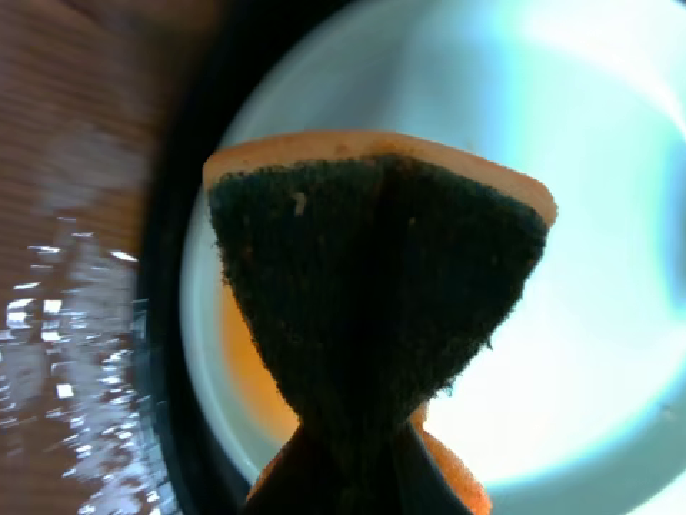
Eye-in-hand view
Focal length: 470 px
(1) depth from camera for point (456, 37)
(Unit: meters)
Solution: 0.134
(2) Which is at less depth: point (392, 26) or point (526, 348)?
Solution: point (392, 26)
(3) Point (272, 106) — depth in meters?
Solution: 0.134
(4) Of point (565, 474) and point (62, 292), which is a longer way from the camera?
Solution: point (565, 474)
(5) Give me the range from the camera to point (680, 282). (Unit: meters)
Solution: 0.161
